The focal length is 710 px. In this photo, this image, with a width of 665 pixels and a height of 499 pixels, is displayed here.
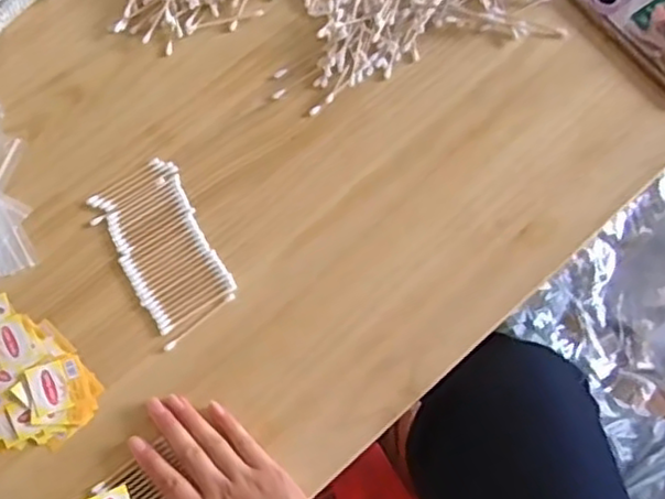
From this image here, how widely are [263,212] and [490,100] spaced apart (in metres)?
0.23

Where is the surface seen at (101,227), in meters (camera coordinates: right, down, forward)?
(-0.196, -0.018, 0.582)

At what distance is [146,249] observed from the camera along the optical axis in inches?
22.75

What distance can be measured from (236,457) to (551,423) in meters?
0.27

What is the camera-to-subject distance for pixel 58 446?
0.51 m

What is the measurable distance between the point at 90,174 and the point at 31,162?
0.173 ft

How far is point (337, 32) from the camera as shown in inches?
26.24

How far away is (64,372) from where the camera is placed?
0.53m

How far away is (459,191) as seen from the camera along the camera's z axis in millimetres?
638

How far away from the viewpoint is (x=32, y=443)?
20.12 inches

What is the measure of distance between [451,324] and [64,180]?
34.5 centimetres

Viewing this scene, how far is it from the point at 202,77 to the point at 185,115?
0.131 ft

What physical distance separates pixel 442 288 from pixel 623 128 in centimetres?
22.2

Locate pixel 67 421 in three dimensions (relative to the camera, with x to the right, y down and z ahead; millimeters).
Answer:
(-207, 133, 519)

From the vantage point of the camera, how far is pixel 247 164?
618 mm

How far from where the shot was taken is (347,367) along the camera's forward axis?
561 millimetres

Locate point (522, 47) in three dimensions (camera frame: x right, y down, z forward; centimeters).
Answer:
(15.9, -17.3, 69.5)

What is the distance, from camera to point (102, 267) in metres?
0.57

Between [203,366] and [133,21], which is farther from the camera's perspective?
[133,21]

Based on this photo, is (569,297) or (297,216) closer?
(297,216)

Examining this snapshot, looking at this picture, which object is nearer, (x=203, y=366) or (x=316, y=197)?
(x=203, y=366)

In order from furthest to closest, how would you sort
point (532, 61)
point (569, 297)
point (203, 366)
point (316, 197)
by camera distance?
1. point (569, 297)
2. point (532, 61)
3. point (316, 197)
4. point (203, 366)

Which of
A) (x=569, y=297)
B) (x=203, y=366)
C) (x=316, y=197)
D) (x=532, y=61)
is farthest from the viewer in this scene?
(x=569, y=297)
